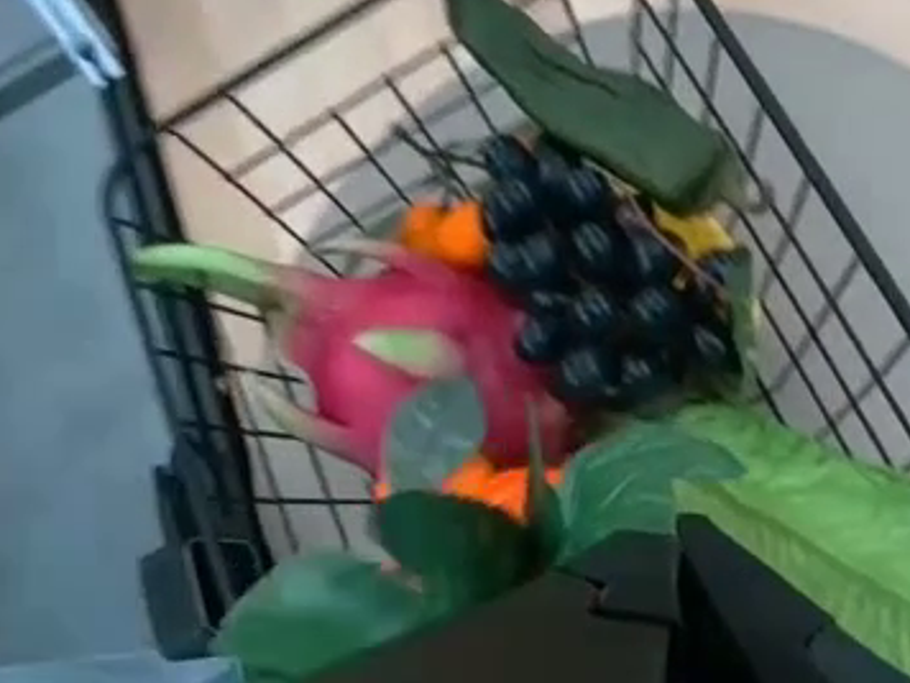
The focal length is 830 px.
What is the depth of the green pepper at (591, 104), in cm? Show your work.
Real size: about 12.2 cm
Opposite edges: (447, 11), (733, 195)
Size in the image = sqrt((733 - 447)^2 + (195 - 11)^2) = 340 px
Distance = focal length * real size / size in the image = 830 * 12.2 / 340 = 29.8 cm
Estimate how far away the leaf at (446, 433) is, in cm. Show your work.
Real size: about 3.2 cm
Opposite edges: (387, 433), (484, 433)
Size in the image = 484 - 387 = 97 px
Distance = focal length * real size / size in the image = 830 * 3.2 / 97 = 27.4 cm
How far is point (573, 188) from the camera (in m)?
0.28
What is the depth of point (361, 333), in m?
0.29
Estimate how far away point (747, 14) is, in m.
0.40
